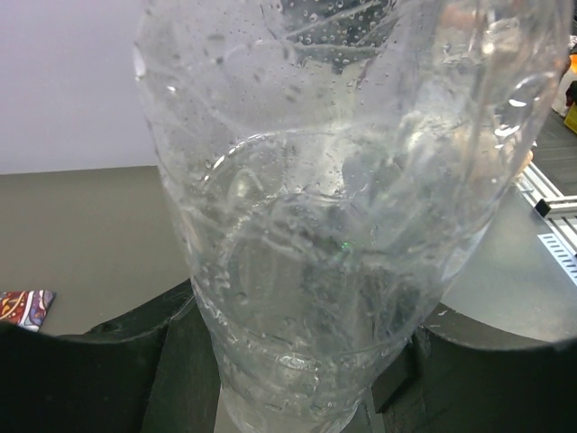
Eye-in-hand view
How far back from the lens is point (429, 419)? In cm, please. Approximately 7.7cm
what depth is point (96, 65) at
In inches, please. Approximately 25.3in
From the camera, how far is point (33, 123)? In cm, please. Approximately 70.6cm
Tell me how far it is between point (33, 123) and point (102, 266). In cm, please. Approximately 36.2cm
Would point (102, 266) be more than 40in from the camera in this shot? No
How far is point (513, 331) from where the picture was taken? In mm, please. Approximately 530mm
